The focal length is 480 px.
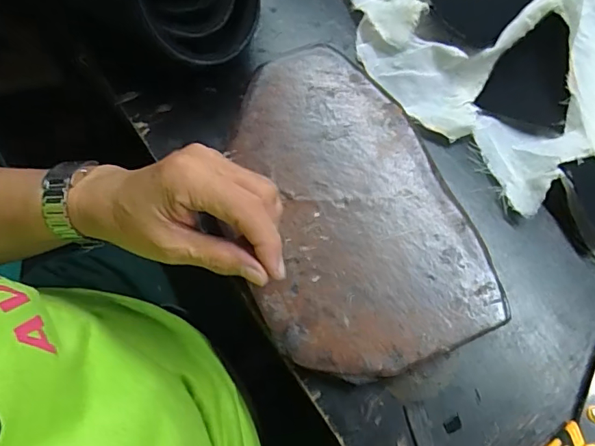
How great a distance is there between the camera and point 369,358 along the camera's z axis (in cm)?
33.3

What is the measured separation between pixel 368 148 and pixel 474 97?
0.11 metres

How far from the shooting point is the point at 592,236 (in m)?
0.37

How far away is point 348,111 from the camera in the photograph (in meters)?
0.40

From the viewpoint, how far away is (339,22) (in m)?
0.45

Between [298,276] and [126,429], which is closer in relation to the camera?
[126,429]

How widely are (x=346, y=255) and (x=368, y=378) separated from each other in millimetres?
89

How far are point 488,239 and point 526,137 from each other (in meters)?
0.10

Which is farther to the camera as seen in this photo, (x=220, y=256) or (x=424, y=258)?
(x=424, y=258)

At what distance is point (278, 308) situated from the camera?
34.7 centimetres

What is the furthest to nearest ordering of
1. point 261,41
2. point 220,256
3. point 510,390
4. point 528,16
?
point 261,41 > point 528,16 > point 510,390 > point 220,256

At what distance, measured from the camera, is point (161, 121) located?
1.393 ft

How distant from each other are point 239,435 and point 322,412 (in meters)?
0.08

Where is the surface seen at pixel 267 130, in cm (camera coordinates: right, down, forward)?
(-2.5, -7.7, 39.5)

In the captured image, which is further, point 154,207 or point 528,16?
point 528,16

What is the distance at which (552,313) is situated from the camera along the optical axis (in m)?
0.36

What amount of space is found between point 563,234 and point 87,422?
0.36 metres

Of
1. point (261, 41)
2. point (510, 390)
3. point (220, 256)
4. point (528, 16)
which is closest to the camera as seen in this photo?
point (220, 256)

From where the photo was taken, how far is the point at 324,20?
449 mm

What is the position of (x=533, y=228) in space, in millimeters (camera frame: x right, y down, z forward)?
(191, 5, 379)

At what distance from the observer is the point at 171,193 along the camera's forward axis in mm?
265

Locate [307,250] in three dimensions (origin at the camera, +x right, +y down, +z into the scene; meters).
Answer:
(0.008, 0.020, 0.360)

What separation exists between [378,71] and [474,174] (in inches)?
4.96
